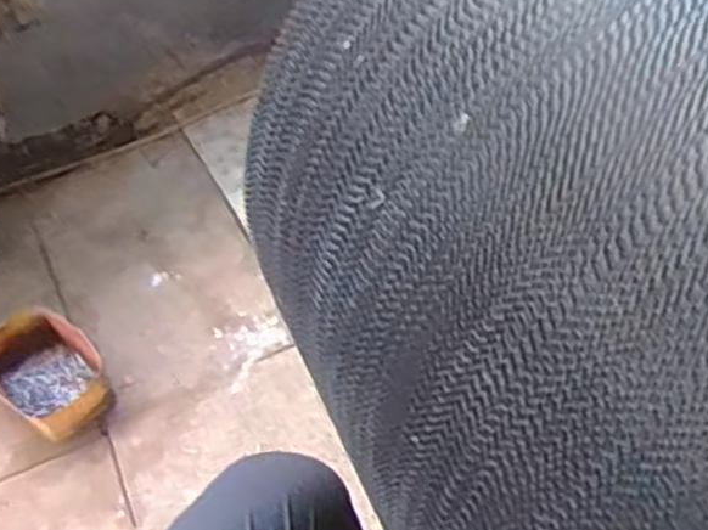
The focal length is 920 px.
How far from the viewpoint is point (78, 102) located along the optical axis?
4.749ft

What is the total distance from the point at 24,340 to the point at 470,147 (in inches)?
34.27

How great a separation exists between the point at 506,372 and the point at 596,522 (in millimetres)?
88

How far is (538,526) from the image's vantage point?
0.44 meters

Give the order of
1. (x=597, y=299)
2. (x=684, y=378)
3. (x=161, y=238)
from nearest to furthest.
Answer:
1. (x=684, y=378)
2. (x=597, y=299)
3. (x=161, y=238)

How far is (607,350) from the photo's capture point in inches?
16.79

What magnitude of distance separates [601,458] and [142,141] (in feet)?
3.78

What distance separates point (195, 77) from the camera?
1500mm

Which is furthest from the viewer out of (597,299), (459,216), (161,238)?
(161,238)

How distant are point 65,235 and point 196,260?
201 mm

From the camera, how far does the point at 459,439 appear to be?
495 mm

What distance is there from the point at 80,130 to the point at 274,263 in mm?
884

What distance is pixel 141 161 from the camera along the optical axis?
1.43 metres

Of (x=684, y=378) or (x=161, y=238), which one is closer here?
(x=684, y=378)

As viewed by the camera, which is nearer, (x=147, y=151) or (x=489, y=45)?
(x=489, y=45)

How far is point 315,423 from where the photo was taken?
111.4 centimetres

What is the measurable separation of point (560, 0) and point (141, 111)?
3.552 ft

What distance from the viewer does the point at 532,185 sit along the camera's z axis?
0.48 meters

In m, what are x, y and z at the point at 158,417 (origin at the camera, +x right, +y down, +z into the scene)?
(-0.245, 0.191, 1.154)

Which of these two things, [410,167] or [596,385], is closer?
[596,385]

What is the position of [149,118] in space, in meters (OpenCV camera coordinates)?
(-0.335, -0.239, 1.502)

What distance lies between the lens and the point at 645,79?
18.29 inches

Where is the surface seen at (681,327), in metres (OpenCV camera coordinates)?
(0.145, 0.028, 0.402)
